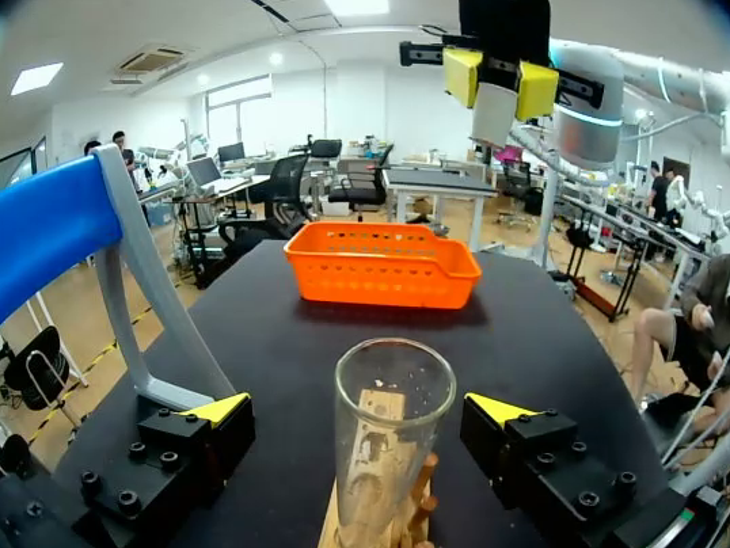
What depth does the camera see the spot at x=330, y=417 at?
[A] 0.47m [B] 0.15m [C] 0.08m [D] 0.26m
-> [D]
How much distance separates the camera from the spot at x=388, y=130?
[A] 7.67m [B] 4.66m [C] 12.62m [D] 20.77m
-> [B]
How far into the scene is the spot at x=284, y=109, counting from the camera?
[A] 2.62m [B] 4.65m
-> [B]
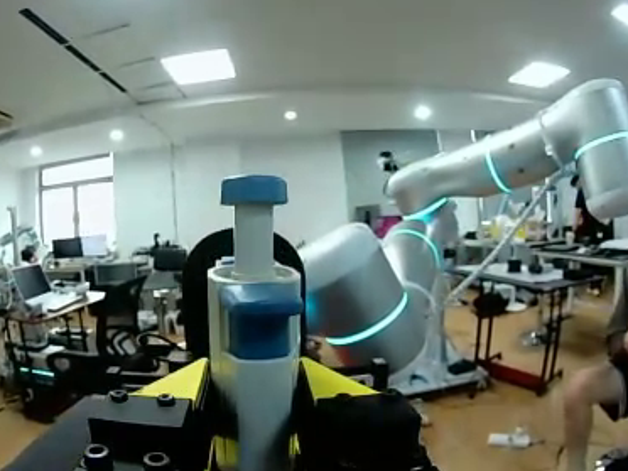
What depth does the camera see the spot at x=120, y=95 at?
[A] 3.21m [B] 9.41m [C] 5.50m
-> [A]
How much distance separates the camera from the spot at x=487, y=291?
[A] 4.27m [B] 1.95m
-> [A]
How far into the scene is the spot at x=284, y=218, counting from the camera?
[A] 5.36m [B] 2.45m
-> [A]
